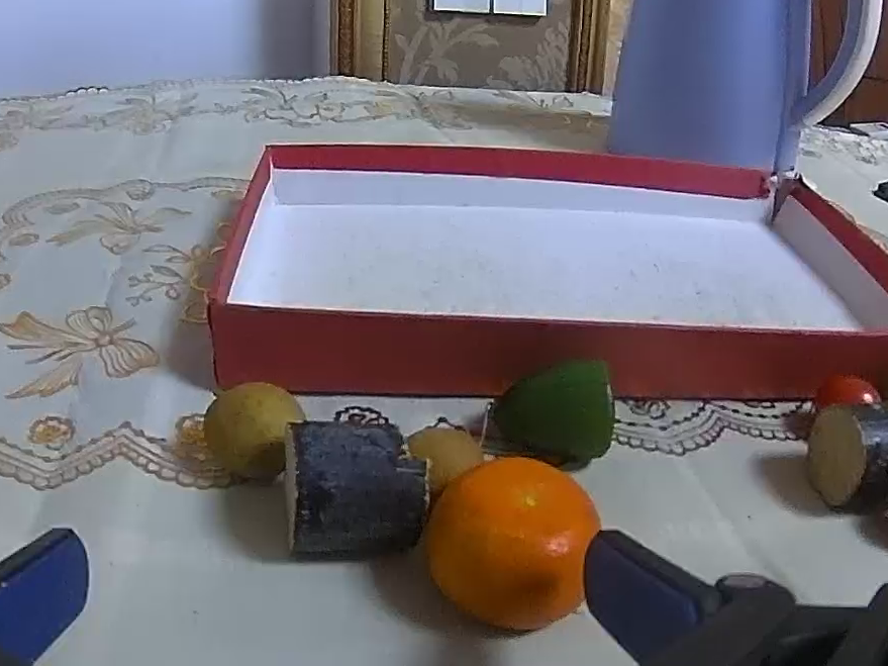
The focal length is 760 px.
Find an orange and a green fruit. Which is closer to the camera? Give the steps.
Orange: pixel (512, 528), depth ≈ 16.7 cm
Green fruit: pixel (243, 427), depth ≈ 21.6 cm
Depths: 16.7 < 21.6
Answer: orange
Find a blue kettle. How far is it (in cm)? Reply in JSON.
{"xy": [720, 17], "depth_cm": 42.2}
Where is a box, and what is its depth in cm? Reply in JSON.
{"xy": [411, 272], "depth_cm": 34.1}
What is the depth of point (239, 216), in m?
0.310
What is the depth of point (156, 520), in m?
0.205
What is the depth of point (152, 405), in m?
0.252
